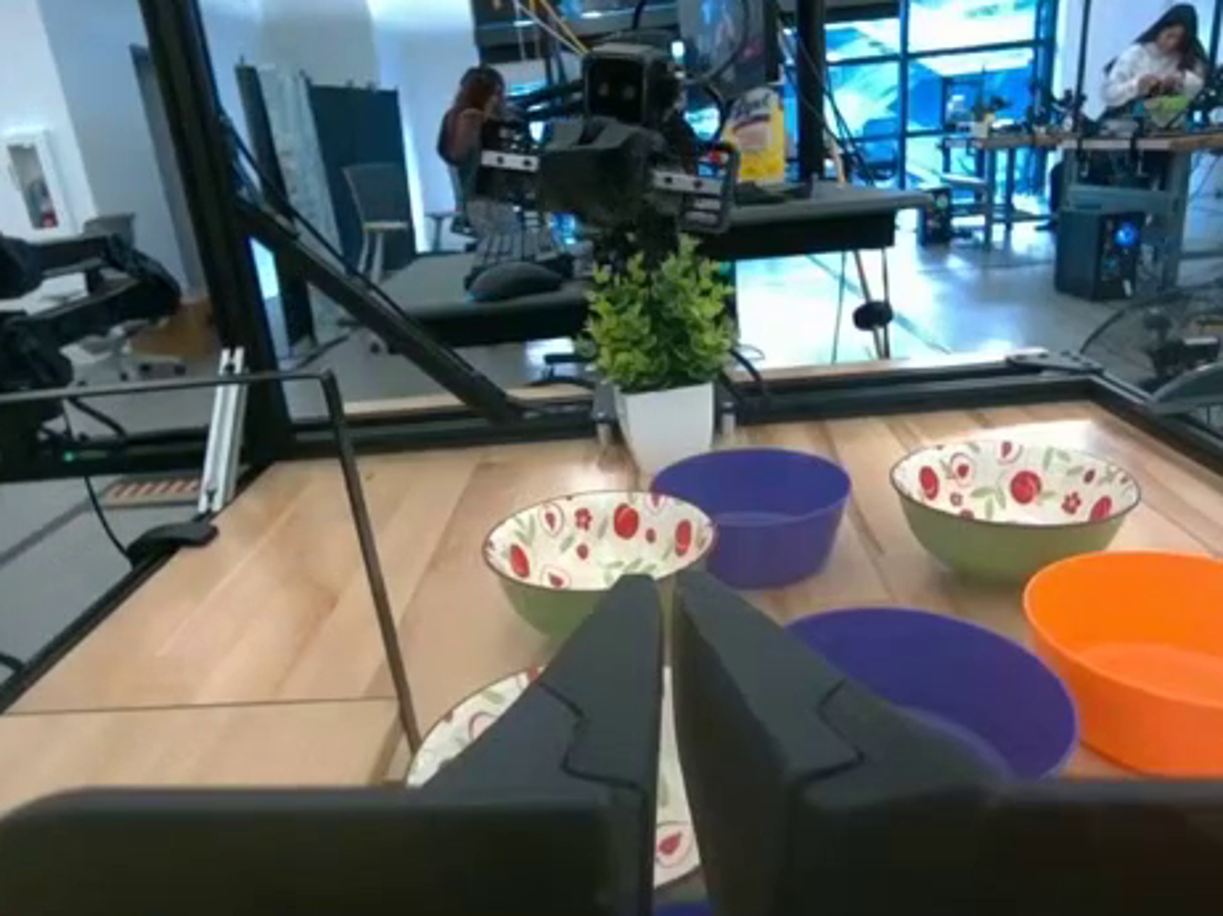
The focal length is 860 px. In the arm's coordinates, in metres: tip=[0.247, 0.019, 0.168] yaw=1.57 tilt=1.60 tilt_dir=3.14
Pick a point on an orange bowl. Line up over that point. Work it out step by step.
Orange bowl: pixel (1219, 665)
Where the gripper would land: below the image
Offset right in the image ≈ 0.264 m
Offset up in the image ≈ 0.240 m
Image right, in the arm's axes = (cos(yaw), sin(yaw)) = (cos(1.57), sin(1.57)) = (0.001, 1.000)
Image up, in the arm's axes = (-sin(yaw), cos(yaw)) = (-1.000, 0.001)
Move = offset right × image right + offset up × image up = 0.264 × (0.001, 1.000) + 0.240 × (-1.000, 0.001) = (-0.240, 0.264) m
Goal = tip + move = (0.247, 0.019) + (-0.240, 0.264) = (0.007, 0.283) m
Length of the move = √((-0.240)² + 0.264²) = 0.357 m
Lined up before the move (within 0.02 m)? 0.357 ≥ 0.02, so no
